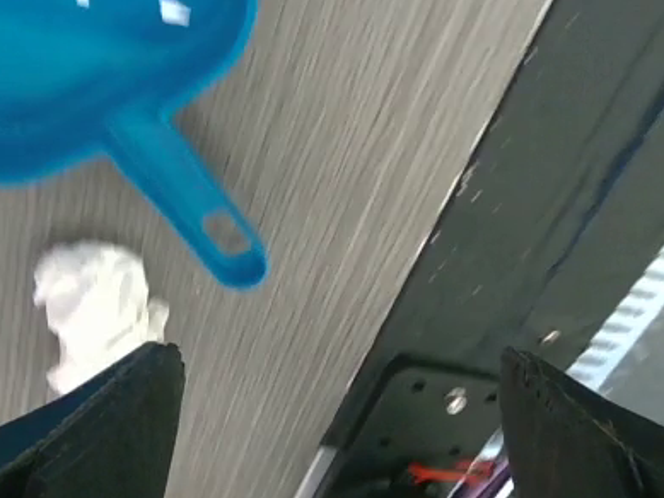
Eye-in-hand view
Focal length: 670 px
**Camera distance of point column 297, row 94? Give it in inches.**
The depth is 9.0 in.

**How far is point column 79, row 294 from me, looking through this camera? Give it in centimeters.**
Estimated at 23.9 cm.

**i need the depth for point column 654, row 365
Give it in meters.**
Looks like 0.337 m.

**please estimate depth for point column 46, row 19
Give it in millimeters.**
It's 202 mm away.

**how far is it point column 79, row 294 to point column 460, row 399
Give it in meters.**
About 0.187 m, straight-line.

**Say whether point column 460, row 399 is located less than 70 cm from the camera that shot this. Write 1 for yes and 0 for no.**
1

